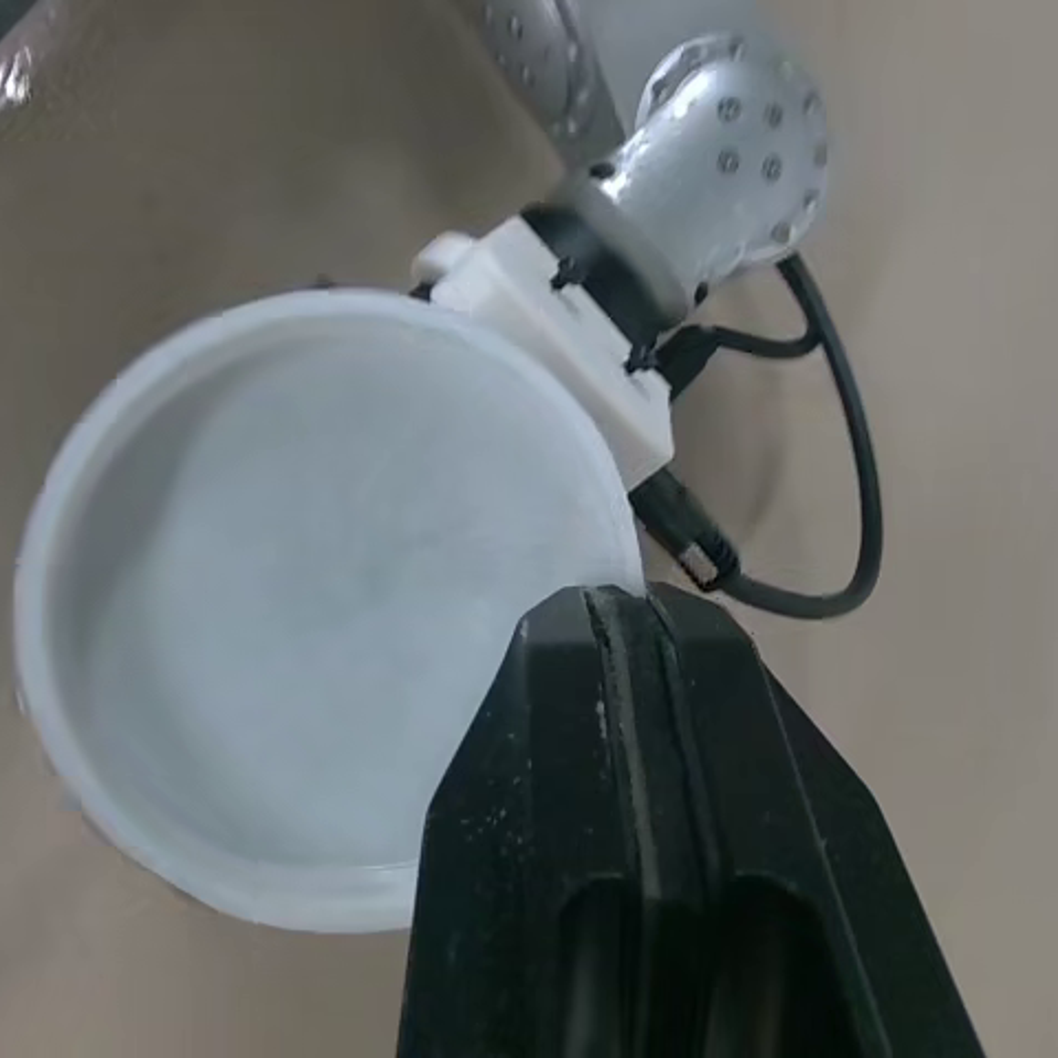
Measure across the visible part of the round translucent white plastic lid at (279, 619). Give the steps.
Physical size ≈ 6.7 cm
Edge pixels: (120, 848), (484, 328)
Size in the image = √((484 − 120)² + (848 − 328)²) = 635 px
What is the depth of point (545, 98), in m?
0.226
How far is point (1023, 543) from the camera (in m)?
0.329
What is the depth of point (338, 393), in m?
0.099
